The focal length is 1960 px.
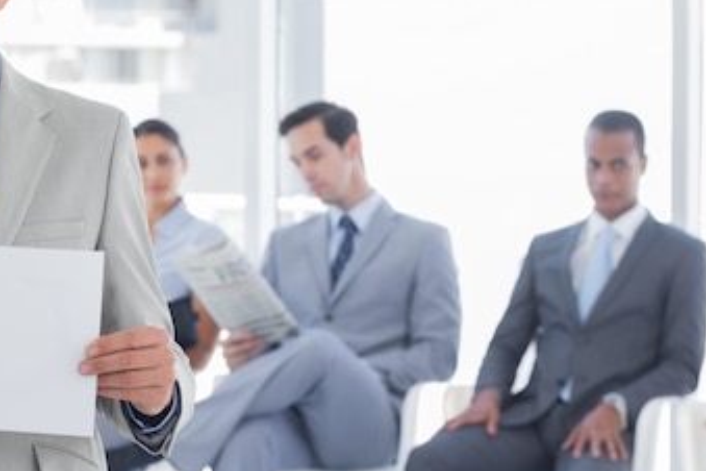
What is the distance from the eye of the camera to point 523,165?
22.5 feet

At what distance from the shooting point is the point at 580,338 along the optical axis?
5656 millimetres

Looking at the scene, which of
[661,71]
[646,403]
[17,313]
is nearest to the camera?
[17,313]

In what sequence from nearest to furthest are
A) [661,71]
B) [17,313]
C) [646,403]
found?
[17,313]
[646,403]
[661,71]

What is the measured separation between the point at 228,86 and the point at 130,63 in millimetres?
411

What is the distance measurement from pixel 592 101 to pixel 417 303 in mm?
1280

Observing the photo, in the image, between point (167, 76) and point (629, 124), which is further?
point (167, 76)

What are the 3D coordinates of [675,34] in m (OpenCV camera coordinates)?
(1.07, -0.67, 6.54)

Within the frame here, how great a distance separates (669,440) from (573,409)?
1.18m

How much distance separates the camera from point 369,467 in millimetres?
5656

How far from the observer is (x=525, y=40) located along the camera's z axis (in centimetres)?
685

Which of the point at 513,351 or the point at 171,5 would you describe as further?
the point at 171,5

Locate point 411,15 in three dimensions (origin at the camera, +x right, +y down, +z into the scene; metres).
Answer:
(0.21, -0.78, 6.99)

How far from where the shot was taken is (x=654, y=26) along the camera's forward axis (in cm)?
663

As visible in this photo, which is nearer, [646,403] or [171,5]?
[646,403]

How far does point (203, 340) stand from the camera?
607 centimetres

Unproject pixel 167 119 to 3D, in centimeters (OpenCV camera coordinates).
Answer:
(-69, -43, 727)

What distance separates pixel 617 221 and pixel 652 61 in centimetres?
104

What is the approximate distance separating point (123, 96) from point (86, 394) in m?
5.47

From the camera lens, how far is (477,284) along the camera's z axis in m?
6.90

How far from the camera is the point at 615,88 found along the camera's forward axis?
22.0 feet

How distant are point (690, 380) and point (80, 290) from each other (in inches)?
150

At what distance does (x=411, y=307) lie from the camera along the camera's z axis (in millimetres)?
5880
